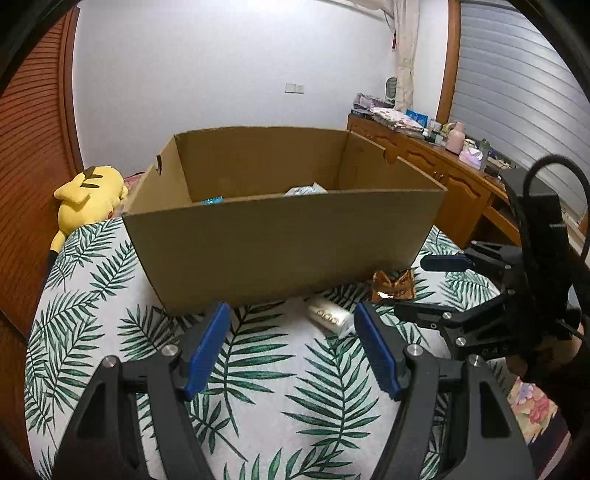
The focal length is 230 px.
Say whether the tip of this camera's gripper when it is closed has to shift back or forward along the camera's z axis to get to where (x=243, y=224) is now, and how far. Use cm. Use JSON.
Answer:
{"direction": "forward", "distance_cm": 1.9}

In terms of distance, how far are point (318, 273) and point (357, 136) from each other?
0.871 ft

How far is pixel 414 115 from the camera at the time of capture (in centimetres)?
151.1

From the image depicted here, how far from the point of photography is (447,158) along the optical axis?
110.7 centimetres

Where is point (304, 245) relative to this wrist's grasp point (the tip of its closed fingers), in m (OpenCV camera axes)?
(0.009, -0.035, 0.053)

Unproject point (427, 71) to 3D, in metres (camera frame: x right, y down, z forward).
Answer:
(1.171, -1.513, 1.271)

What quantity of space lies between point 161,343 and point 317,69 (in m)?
2.17

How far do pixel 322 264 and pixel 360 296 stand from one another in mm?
70

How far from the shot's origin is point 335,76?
1639mm

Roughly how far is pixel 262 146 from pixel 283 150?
0.04m

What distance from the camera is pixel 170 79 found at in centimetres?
120.7

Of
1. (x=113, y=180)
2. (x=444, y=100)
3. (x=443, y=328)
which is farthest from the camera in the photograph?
(x=444, y=100)

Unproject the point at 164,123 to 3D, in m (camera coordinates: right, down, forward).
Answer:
(-1.047, -0.982, 1.429)

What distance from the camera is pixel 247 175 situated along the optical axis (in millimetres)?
363

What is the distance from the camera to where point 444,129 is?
1330 millimetres

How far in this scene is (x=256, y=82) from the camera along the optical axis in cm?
149.5

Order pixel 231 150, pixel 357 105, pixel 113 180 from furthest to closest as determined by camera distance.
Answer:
pixel 357 105 → pixel 113 180 → pixel 231 150

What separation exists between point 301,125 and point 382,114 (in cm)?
74.9

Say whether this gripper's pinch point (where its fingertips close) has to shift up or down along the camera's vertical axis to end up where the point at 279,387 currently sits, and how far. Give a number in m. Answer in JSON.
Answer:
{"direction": "down", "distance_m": 0.082}

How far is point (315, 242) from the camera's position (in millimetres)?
185

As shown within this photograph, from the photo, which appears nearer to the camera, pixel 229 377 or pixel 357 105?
pixel 229 377

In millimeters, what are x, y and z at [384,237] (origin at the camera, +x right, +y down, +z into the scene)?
(91, -8, 214)

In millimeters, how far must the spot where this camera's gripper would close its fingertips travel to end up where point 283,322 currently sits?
89

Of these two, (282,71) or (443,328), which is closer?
(443,328)

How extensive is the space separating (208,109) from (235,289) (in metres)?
1.85

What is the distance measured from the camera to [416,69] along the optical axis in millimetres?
1361

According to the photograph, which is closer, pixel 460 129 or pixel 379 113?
pixel 460 129
